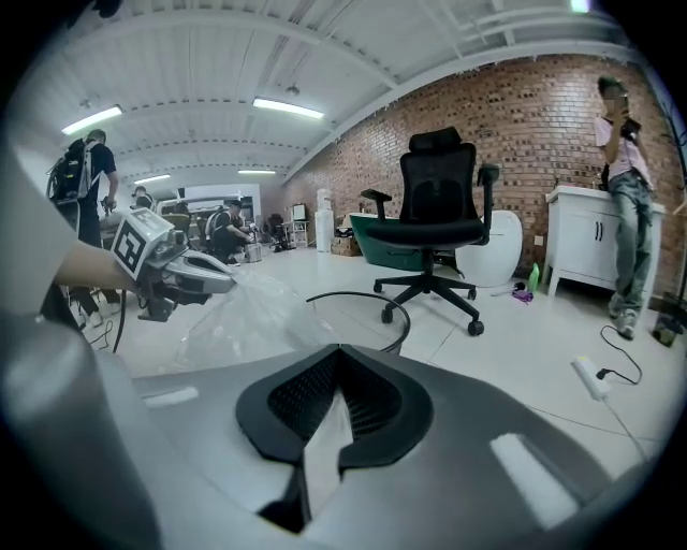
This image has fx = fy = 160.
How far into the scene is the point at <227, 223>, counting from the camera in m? The point at <227, 223> sits about 2.35 meters away.
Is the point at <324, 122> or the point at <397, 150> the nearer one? The point at <397, 150> is the nearer one.
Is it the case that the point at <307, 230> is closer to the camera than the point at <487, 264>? No
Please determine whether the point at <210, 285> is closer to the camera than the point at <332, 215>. Yes
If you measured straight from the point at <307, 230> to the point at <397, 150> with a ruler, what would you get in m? About 3.15 meters, straight-line.
